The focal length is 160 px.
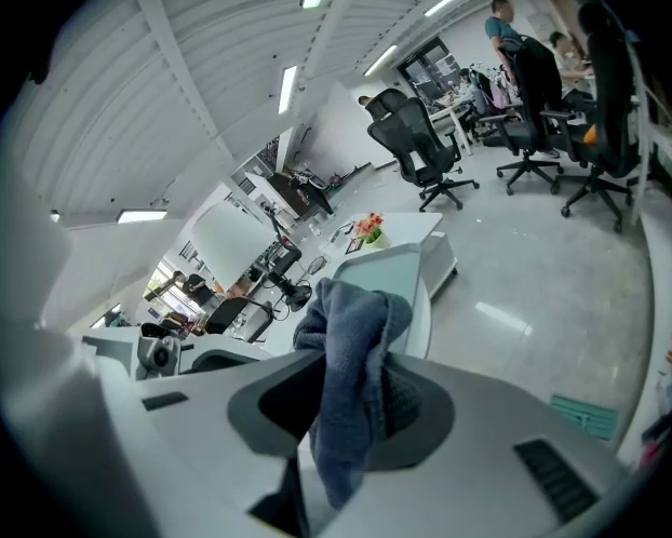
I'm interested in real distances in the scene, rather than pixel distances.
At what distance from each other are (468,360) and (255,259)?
2.995 ft

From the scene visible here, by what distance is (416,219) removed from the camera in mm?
783

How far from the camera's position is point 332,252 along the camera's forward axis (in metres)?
1.224

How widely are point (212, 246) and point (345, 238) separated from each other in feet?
3.121

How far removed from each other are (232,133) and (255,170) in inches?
120.87

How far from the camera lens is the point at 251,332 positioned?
4.358ft

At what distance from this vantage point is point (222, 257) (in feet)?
1.092

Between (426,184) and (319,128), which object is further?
(319,128)

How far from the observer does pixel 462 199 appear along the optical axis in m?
1.231

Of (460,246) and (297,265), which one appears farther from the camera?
(297,265)

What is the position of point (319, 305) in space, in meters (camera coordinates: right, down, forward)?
(-0.012, 0.026, 0.116)

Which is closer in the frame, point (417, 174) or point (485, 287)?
point (485, 287)

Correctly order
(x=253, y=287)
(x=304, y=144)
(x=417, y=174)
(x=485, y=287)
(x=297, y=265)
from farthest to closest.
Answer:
(x=304, y=144) → (x=253, y=287) → (x=297, y=265) → (x=417, y=174) → (x=485, y=287)

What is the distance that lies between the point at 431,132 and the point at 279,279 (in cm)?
142.3

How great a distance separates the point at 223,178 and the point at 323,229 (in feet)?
9.545

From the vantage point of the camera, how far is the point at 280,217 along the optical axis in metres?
5.281

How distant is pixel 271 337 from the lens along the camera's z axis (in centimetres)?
47.7

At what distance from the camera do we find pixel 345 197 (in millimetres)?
4394

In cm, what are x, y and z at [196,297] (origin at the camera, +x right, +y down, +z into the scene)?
(-293.2, 60.2, 280.8)

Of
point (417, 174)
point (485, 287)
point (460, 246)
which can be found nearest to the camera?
point (485, 287)

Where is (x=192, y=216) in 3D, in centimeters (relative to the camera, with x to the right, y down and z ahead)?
(-375.3, -135.8, 338.6)

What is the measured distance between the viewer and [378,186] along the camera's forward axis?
10.618 feet

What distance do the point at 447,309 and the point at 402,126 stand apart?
4.280ft
